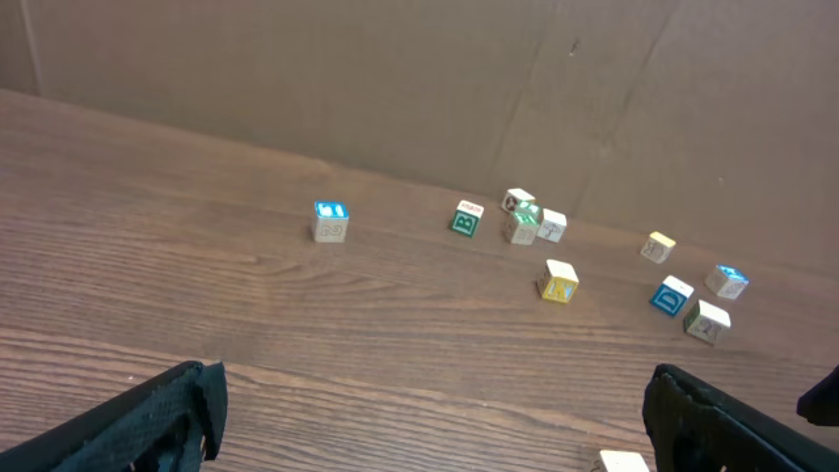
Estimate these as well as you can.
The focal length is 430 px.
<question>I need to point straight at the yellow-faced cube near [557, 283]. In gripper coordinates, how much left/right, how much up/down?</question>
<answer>right 5.5 in and down 6.4 in</answer>
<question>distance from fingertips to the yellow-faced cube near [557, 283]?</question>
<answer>approx 14.5 in</answer>
